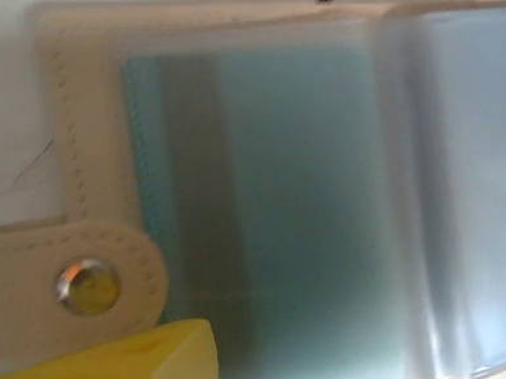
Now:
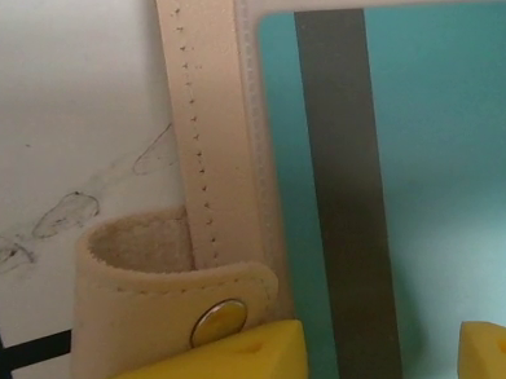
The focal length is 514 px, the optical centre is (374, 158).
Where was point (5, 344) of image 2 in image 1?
out of view
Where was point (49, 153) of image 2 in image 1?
out of view
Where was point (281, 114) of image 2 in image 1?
[144, 140]
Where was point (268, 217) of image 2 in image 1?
[133, 225]
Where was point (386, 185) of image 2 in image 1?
[237, 198]
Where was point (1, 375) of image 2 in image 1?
out of view
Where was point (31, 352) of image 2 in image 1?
out of view
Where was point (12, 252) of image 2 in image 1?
out of view
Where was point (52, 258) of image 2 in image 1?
out of view
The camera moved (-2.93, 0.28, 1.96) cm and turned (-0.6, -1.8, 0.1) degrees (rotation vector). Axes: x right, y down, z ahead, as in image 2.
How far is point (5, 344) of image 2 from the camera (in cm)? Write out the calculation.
Match in image 1: out of view, so can't triangulate
Depth ≈ 8.1 cm
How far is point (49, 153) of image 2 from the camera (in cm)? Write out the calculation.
Match in image 1: out of view, so can't triangulate
Depth ≈ 8.2 cm
